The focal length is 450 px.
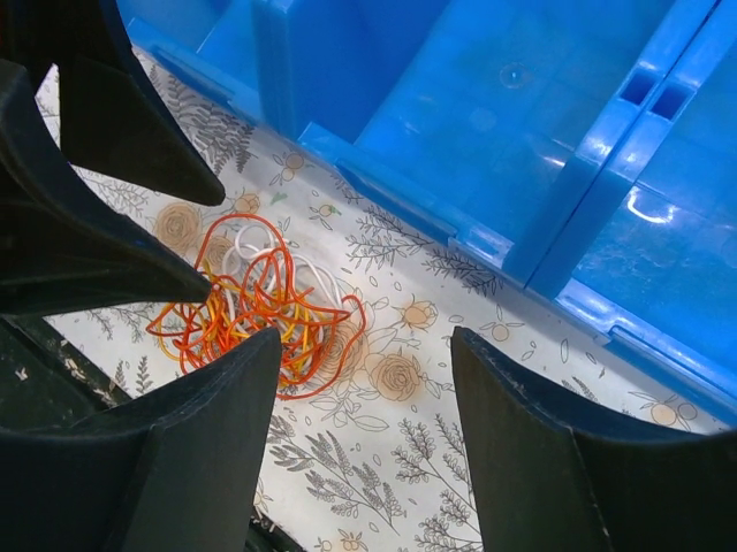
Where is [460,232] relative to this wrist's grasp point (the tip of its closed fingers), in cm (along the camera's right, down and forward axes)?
(4.4, -4.2, 6.4)

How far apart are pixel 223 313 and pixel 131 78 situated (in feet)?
0.478

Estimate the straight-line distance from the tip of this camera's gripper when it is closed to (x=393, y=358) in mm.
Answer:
122

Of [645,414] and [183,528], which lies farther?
[645,414]

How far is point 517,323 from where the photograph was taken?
25.2 cm

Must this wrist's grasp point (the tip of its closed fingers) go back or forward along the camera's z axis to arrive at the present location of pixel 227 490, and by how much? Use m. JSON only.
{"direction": "back", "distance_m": 0.054}

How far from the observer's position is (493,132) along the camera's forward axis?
27.1cm

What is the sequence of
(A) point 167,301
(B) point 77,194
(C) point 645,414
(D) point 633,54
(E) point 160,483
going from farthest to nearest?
(D) point 633,54 → (C) point 645,414 → (A) point 167,301 → (B) point 77,194 → (E) point 160,483

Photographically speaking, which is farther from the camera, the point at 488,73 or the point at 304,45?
the point at 488,73

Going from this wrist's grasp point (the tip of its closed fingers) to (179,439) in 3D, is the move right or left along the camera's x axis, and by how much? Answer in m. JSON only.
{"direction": "left", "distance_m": 0.029}

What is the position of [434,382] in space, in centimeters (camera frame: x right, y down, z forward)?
(3.8, 5.8, 25.9)

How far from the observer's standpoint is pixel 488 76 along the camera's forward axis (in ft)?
0.908

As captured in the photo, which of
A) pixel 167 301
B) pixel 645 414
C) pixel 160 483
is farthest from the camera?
pixel 645 414

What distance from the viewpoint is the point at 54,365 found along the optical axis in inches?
13.26

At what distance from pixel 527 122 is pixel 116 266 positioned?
0.231 m

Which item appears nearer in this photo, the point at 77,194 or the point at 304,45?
the point at 77,194

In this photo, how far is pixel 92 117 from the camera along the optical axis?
0.199 meters

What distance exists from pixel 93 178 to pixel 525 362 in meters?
0.340

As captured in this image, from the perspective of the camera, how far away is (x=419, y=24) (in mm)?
275

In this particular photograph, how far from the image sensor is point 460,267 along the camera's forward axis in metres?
0.266

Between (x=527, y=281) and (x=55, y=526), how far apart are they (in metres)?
0.185

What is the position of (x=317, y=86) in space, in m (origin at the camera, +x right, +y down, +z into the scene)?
(-0.026, -0.100, 0.231)

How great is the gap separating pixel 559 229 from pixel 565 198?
1.4 centimetres

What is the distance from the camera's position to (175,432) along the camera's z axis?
7.1cm

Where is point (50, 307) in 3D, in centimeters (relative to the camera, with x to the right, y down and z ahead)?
(-12.6, 1.0, 17.7)

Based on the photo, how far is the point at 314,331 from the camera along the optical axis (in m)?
0.275
